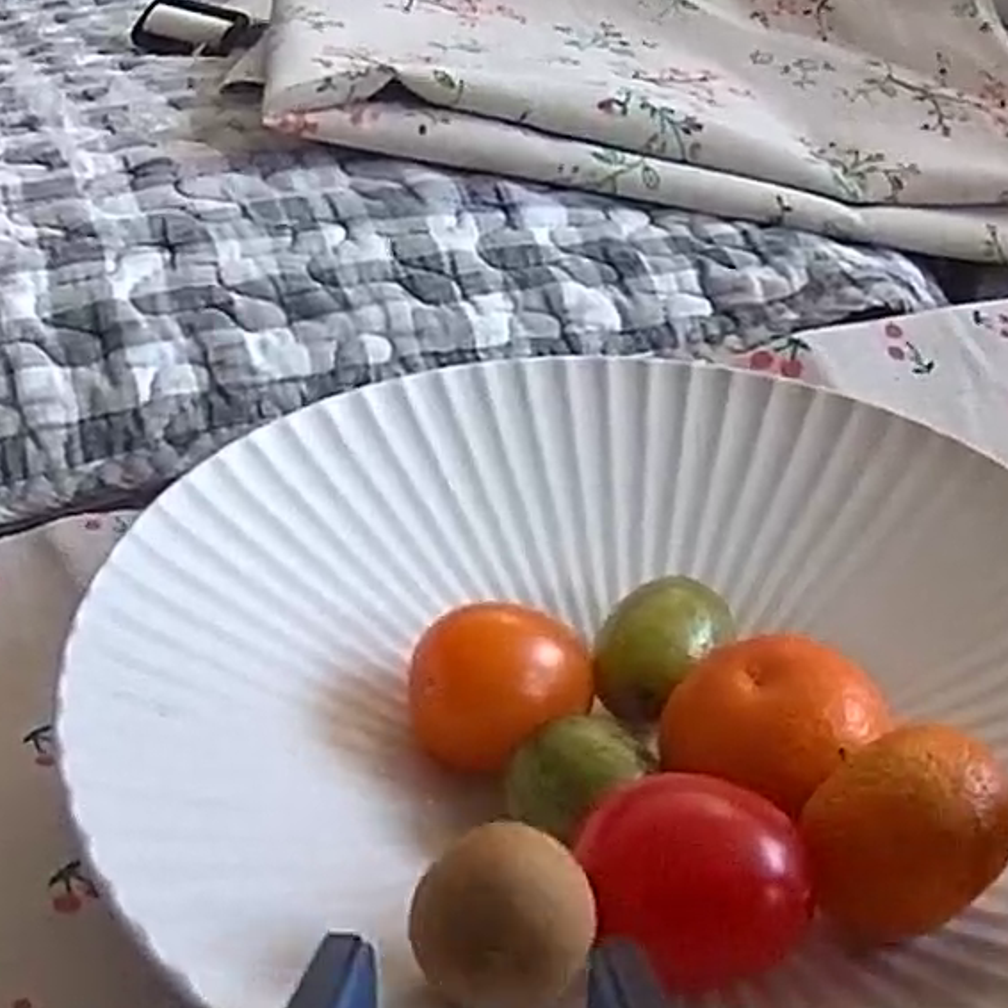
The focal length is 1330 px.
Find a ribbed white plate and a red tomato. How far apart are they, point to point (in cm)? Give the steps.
Ribbed white plate: pixel (257, 805), depth ≈ 22.6 cm
Red tomato: pixel (693, 869), depth ≈ 19.5 cm
Gap in the image plane ≈ 7.1 cm
Depth gap = 22.6 - 19.5 = 3.1 cm
Distance = √(gap in the image plane² + depth gap²) = √(7.1² + 3.1²) = 7.7 cm
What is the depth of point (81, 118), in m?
0.418
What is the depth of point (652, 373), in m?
0.319
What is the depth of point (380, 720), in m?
0.259
